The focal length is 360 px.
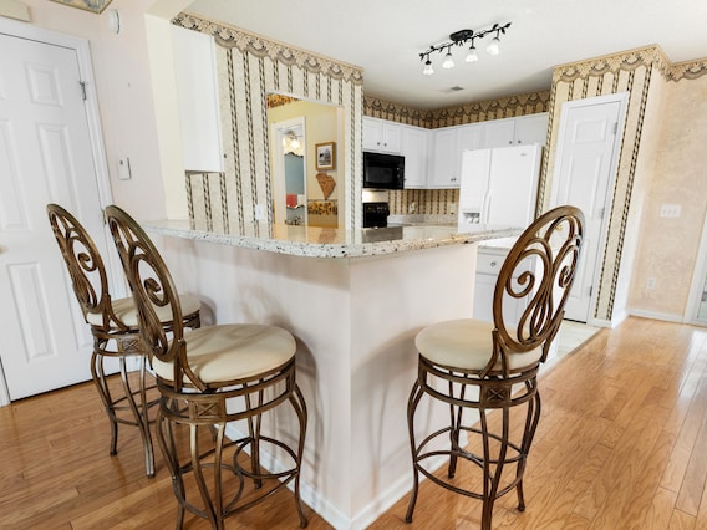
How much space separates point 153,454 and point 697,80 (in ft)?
17.1

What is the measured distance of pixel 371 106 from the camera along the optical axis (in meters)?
4.64

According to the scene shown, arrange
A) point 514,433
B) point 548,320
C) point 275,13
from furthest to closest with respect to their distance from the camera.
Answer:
point 275,13
point 514,433
point 548,320

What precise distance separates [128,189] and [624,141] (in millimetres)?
4067

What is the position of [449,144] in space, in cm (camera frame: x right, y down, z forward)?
(133, -167, 506)

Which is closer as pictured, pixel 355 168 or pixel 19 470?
pixel 19 470

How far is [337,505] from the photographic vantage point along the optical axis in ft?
4.33

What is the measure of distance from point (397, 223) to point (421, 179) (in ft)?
2.32

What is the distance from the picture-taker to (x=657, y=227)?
3.82 metres

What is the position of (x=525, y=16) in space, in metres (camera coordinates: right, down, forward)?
(1.20, -1.74, 2.57)

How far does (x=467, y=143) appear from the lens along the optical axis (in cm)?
489

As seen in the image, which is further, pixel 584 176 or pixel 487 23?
pixel 584 176

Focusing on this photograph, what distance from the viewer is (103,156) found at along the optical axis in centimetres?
224

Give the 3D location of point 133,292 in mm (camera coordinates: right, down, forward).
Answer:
(-626, 80, 987)

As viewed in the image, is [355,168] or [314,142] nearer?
[355,168]

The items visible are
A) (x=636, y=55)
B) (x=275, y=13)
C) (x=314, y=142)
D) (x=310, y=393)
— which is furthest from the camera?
(x=314, y=142)

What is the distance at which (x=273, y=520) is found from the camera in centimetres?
134

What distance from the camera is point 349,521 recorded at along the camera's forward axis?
1.28 m

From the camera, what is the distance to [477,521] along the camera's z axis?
53.9 inches

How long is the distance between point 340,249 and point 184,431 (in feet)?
5.31

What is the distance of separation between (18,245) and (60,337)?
2.05ft

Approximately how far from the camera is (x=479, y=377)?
1086 millimetres

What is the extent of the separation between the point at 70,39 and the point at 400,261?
7.86 feet
